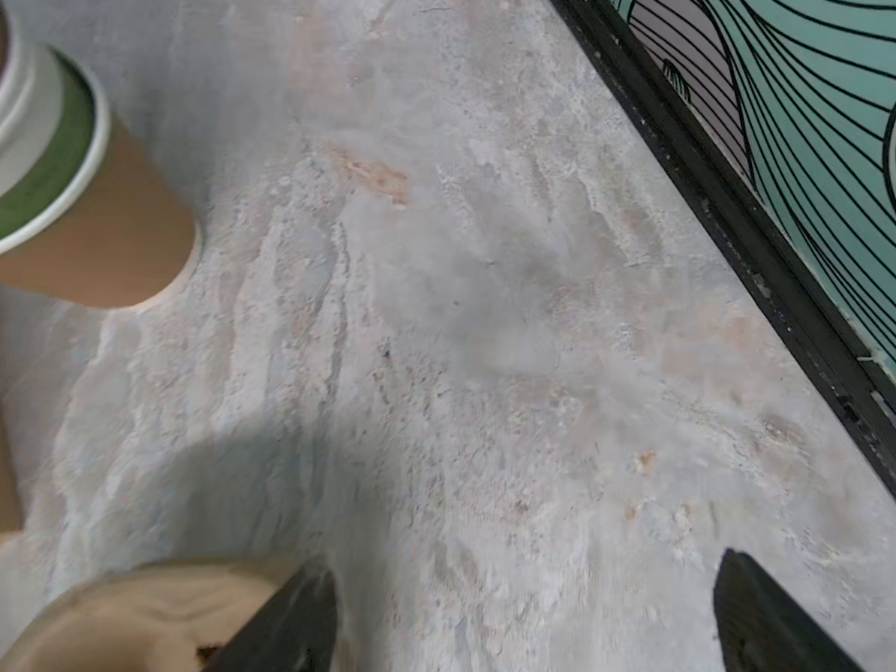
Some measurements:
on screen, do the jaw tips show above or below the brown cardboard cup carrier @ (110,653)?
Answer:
The jaw tips appear above the brown cardboard cup carrier @ (110,653) in the shot.
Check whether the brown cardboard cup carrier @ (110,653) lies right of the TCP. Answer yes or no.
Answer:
No
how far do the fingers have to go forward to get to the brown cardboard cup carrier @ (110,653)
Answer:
Still 1.6 inches.
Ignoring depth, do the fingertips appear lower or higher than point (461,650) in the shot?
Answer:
The fingertips are higher in the shot.
